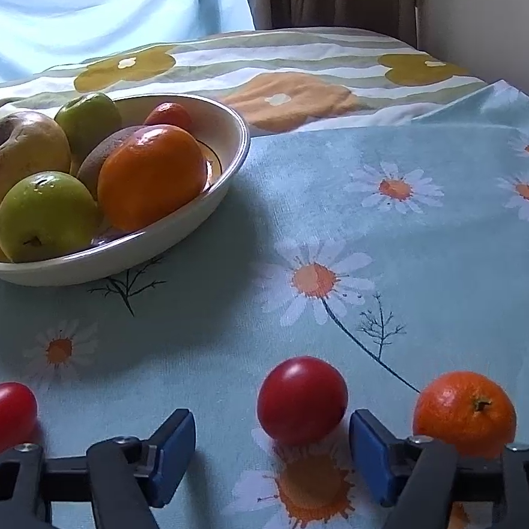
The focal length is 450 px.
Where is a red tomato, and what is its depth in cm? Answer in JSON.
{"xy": [301, 400], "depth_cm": 15.1}
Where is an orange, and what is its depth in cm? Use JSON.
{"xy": [465, 411], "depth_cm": 13.7}
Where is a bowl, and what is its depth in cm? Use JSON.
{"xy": [221, 131], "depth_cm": 28.2}
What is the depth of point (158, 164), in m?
0.202
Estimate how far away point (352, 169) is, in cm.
28.4
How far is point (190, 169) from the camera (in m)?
0.208
